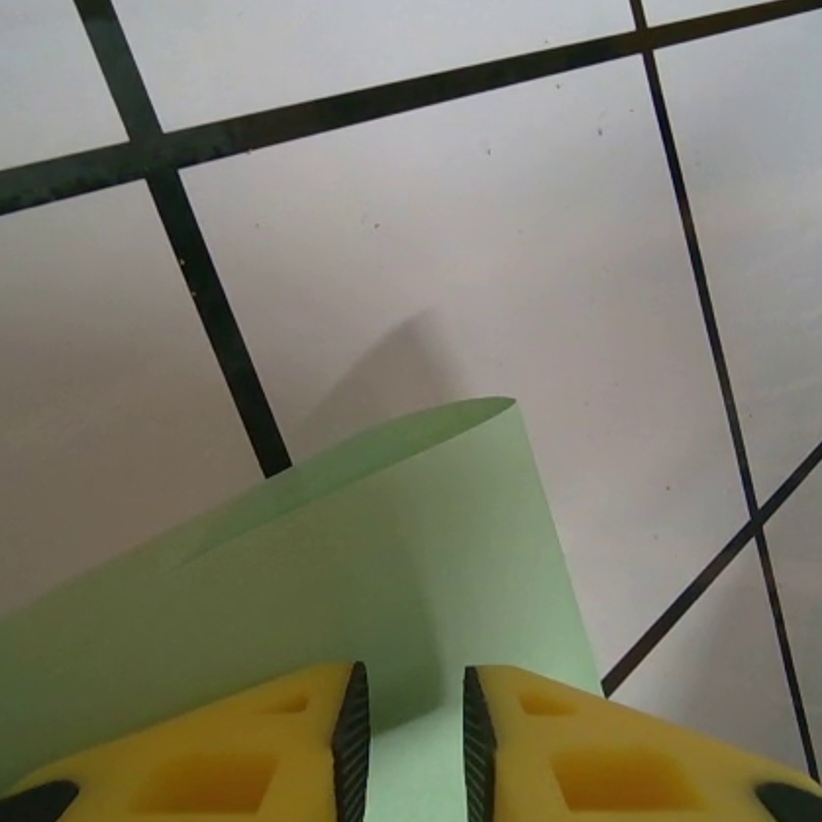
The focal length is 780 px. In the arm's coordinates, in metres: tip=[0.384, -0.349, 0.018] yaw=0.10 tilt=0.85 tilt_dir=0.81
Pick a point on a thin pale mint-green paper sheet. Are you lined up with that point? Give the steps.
Thin pale mint-green paper sheet: at (401, 554)
Where the gripper would land, going straight down: (390, 689)
Error right in the image ≈ 0.001 m
Error up in the image ≈ 0.017 m
Image right, in the arm's axes = (cos(yaw), sin(yaw)) = (cos(0.10), sin(0.10)) = (0.995, 0.100)
Image up, in the arm's axes = (-sin(yaw), cos(yaw)) = (-0.100, 0.995)
Move = error right × image right + error up × image up = 0.001 × (0.995, 0.100) + 0.017 × (-0.100, 0.995) = (-0.001, 0.017) m
Target = tip + move = (0.384, -0.349) + (-0.001, 0.017) = (0.383, -0.332) m
Distance to move = √((-0.001)² + 0.017²) = 0.017 m
Lined up (within 0.02 m)? 0.017 < 0.02, so yes
